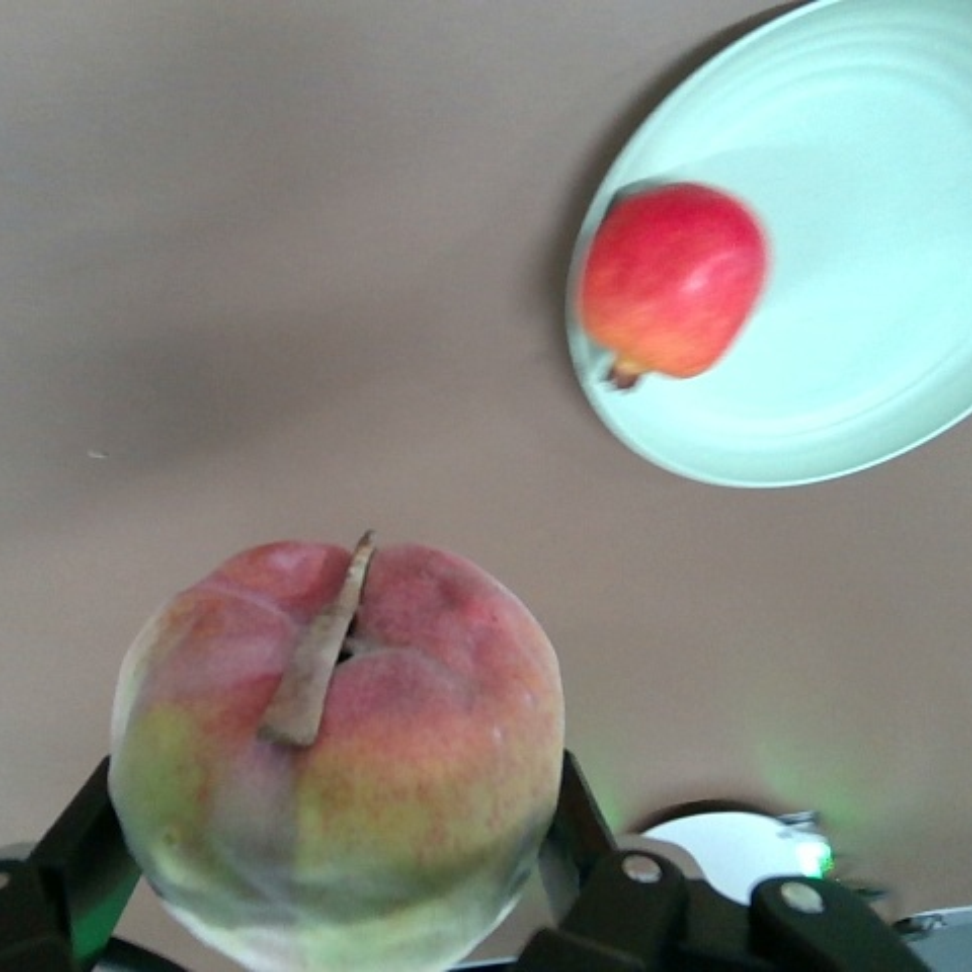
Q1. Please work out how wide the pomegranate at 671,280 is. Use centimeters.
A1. 6.7 cm

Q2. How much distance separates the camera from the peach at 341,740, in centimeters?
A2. 11.6 cm

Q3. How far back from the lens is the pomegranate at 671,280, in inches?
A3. 11.8 in

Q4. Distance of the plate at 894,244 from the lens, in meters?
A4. 0.353 m

